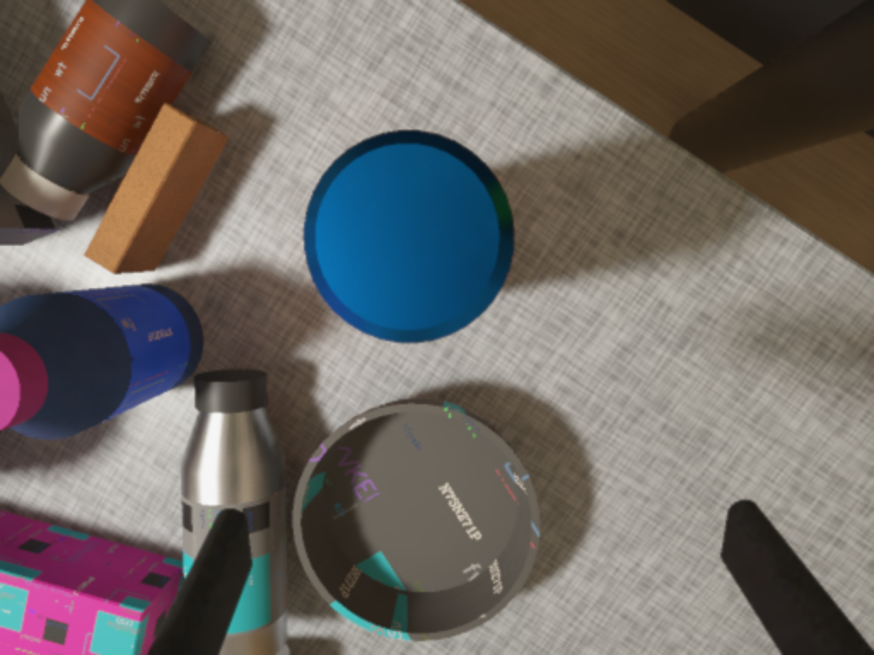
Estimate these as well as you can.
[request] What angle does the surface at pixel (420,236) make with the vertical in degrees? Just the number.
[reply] 90
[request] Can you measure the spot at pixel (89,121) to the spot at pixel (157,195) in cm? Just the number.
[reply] 3.6
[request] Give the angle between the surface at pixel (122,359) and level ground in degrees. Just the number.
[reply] 89
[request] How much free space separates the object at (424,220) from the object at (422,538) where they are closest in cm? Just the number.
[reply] 3.8
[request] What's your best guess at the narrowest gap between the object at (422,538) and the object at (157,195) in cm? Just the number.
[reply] 10.8
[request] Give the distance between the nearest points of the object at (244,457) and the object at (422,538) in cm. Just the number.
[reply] 0.9
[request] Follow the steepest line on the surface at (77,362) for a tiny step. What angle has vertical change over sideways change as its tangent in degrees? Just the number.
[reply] 60
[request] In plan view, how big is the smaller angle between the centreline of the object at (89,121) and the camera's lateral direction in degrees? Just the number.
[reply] 53
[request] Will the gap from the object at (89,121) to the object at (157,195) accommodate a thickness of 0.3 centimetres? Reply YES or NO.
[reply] YES
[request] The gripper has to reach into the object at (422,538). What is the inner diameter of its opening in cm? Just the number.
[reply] 9.6
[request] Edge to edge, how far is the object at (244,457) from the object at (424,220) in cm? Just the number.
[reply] 6.5
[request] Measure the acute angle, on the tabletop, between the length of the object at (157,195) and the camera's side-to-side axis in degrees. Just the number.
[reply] 58
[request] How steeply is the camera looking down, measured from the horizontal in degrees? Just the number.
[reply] 82
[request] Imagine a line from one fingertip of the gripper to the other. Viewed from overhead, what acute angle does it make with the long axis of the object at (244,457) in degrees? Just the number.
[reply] 89
